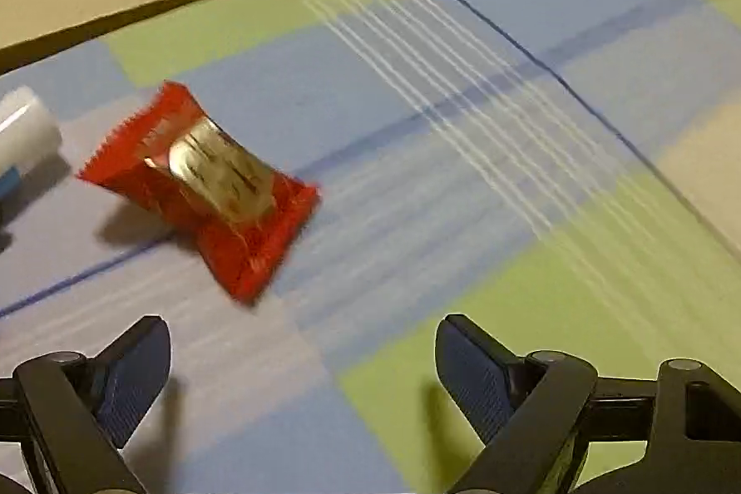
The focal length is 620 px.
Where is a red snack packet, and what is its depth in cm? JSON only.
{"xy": [170, 159], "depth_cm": 18.7}
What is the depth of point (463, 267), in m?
0.208
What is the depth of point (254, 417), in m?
0.172
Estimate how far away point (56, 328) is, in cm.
18.5
